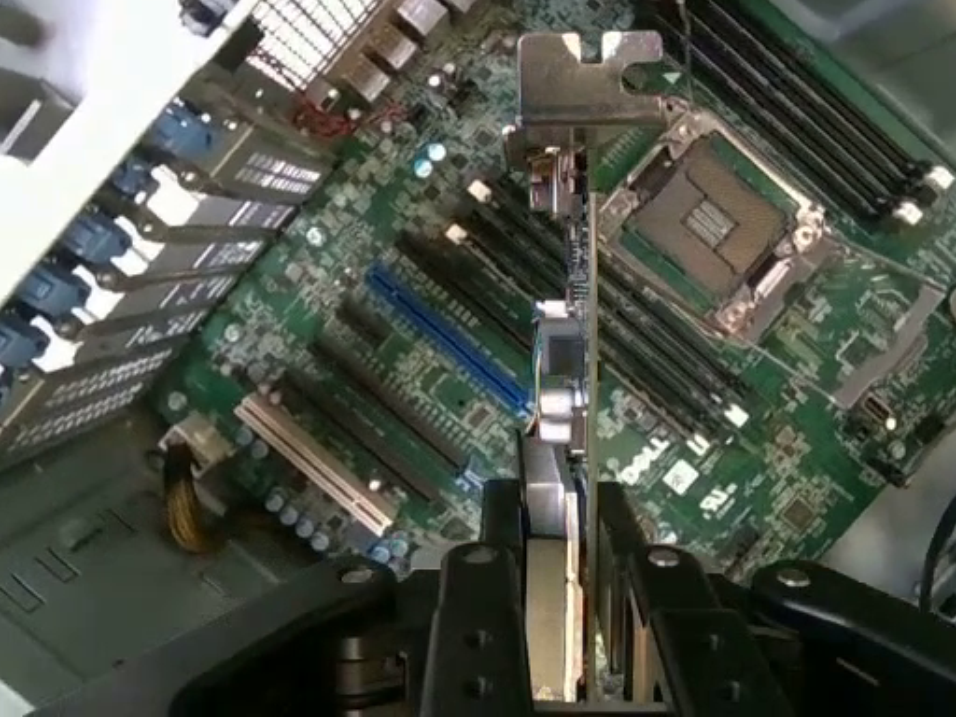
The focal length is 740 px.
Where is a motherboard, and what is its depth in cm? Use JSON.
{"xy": [813, 288], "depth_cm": 32.8}
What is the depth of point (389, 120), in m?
0.326
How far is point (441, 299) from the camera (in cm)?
33.1
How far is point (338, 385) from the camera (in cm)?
33.4
